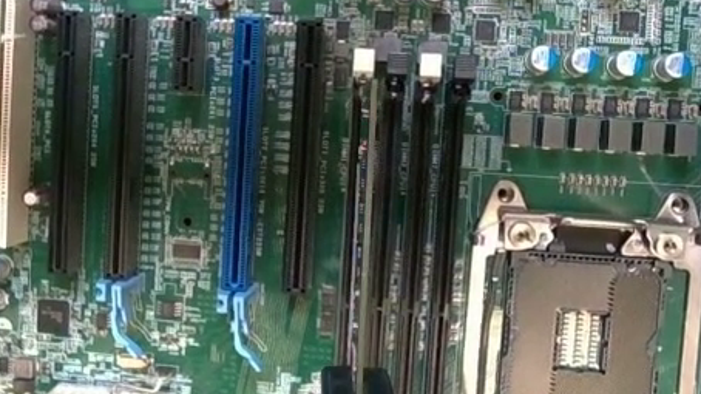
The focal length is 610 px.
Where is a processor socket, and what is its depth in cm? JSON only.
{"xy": [581, 322], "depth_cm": 20.2}
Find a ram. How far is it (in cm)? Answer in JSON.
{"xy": [357, 227], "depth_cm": 20.6}
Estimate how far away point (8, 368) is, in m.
0.220
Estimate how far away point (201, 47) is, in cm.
20.5
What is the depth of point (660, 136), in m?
0.194
